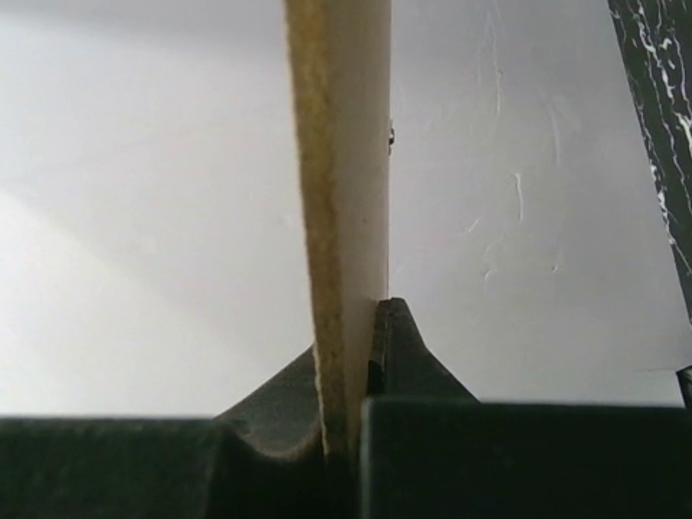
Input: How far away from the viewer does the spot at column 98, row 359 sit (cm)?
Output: Around 73.7 centimeters.
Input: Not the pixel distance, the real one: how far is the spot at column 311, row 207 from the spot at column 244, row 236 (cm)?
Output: The distance is about 66.9 centimeters.
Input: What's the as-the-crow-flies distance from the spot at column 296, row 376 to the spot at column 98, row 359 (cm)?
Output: I get 70.2 centimeters.
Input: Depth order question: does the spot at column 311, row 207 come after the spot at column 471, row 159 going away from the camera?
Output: nope
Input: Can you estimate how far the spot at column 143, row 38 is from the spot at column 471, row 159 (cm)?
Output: Roughly 39.2 centimeters in a straight line.
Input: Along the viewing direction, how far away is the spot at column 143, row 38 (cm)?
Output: Around 70.7 centimeters.
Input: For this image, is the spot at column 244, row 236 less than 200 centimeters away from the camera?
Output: yep
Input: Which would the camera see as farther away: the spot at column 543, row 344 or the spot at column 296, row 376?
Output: The spot at column 543, row 344 is deeper.
